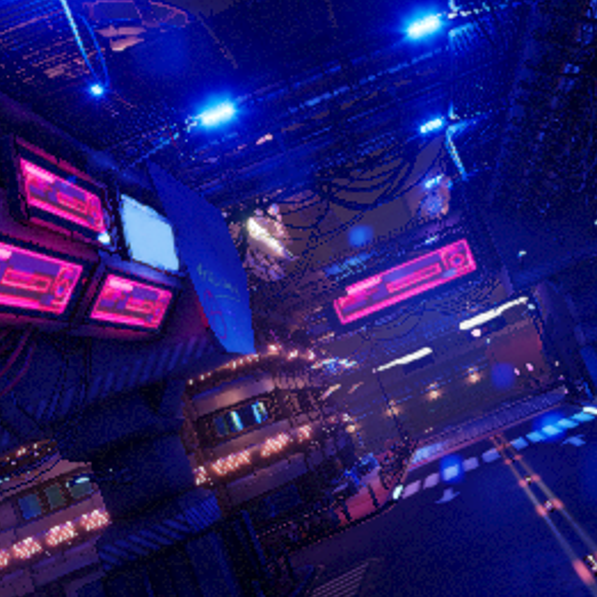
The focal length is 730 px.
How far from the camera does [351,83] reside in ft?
101

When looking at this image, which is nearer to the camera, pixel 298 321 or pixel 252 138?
pixel 252 138

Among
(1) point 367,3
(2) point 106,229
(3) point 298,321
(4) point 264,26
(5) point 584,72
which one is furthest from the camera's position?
(3) point 298,321

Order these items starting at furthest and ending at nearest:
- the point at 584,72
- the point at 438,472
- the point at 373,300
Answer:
the point at 373,300
the point at 438,472
the point at 584,72

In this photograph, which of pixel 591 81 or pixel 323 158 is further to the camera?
pixel 323 158

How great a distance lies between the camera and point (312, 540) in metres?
31.7

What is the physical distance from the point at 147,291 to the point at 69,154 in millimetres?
3972

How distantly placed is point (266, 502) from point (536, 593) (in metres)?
25.8

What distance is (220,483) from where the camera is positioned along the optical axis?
122 feet

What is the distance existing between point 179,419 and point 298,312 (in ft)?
96.9

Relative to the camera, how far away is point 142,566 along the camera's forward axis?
21854mm

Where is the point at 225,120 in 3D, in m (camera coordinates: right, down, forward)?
(-2.73, -7.34, 31.58)

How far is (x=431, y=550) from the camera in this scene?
67.4 feet

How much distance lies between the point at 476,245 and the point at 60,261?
28819 millimetres

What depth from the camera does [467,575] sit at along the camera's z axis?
16.4m

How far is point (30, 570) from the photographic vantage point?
1529 inches

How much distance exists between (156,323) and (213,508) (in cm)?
699

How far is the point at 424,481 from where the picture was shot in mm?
35655

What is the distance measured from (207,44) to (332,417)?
26708 mm

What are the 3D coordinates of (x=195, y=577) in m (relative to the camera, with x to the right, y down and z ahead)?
(-2.74, 7.93, 21.52)

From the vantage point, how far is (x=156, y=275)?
2006 cm

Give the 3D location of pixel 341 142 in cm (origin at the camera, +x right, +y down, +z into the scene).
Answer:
(196, -635, 3035)
